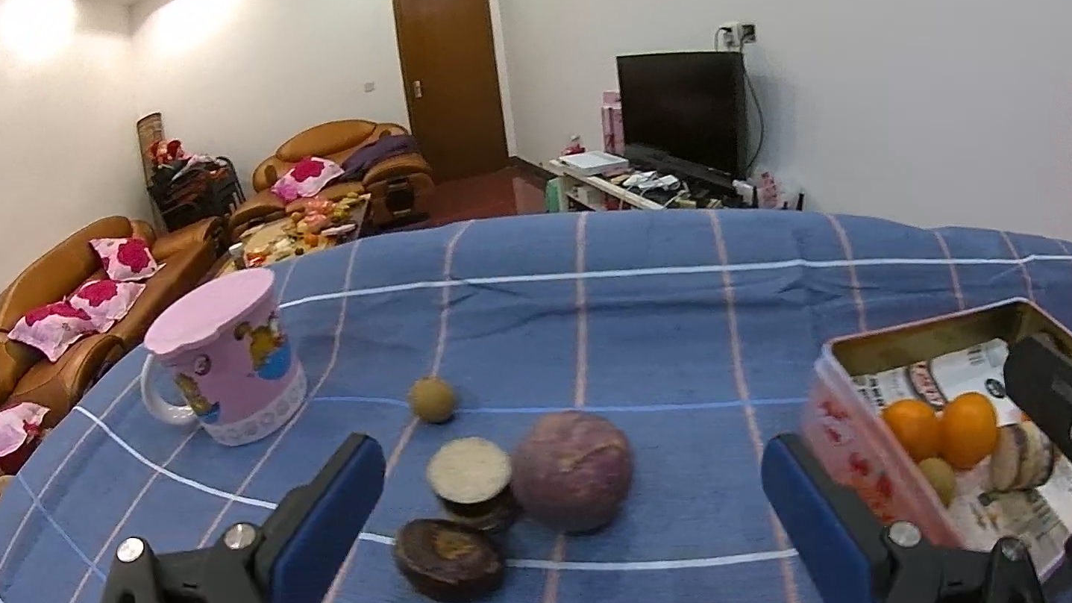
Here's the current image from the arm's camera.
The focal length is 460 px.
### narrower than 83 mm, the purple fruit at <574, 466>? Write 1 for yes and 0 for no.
1

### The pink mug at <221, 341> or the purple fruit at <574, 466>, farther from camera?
Looks like the pink mug.

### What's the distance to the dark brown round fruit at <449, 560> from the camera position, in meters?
0.139 m from the camera.

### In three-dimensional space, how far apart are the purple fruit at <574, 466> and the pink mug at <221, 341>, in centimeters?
They're about 20.1 cm apart.

